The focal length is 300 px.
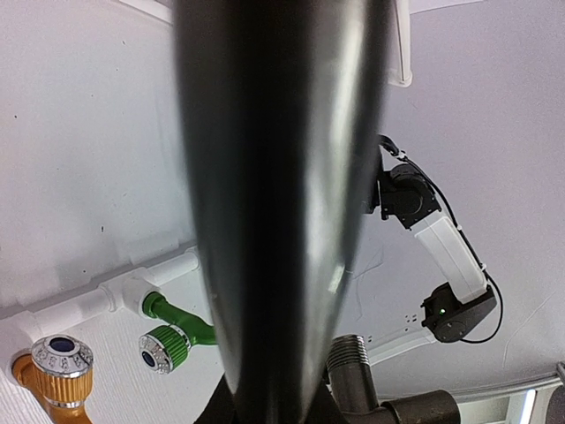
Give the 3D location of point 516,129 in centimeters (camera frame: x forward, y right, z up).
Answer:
(54.5, 58.3, 18.6)

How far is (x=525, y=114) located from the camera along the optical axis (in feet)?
1.736

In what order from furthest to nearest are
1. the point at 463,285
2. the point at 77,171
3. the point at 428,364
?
the point at 428,364
the point at 463,285
the point at 77,171

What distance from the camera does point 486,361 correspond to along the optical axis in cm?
60.4

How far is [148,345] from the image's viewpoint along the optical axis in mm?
209

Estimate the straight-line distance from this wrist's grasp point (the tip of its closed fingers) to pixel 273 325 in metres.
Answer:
0.054

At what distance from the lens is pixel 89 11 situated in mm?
299

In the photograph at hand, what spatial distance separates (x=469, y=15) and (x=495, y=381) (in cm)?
99.7

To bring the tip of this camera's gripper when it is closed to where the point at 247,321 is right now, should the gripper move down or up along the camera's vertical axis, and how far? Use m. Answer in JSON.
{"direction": "up", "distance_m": 0.032}

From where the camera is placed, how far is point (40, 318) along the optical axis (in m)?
0.196

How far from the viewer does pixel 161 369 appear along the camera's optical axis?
20.7cm

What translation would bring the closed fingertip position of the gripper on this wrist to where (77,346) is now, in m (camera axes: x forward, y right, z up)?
(0.041, -0.114, -0.029)

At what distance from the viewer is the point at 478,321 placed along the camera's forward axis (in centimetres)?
40.0

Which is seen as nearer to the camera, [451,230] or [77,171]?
[77,171]

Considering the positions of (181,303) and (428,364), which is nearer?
(181,303)

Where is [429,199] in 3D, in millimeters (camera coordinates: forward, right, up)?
(362, 205, 10)

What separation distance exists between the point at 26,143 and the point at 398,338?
0.629 m

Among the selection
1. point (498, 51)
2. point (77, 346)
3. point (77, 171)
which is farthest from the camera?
point (498, 51)

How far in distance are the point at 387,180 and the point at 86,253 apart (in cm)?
38.2

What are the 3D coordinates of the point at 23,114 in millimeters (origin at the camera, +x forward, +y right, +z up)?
(224, -259, 95)

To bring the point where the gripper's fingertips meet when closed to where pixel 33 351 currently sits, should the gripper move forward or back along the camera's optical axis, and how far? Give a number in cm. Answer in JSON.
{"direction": "forward", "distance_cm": 2.2}

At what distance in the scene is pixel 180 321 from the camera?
0.825ft

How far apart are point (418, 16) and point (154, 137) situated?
0.711 metres

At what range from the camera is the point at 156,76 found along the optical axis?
1.370ft

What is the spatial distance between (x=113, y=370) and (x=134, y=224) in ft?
0.589

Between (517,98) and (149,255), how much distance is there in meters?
0.840

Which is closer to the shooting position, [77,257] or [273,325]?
[273,325]
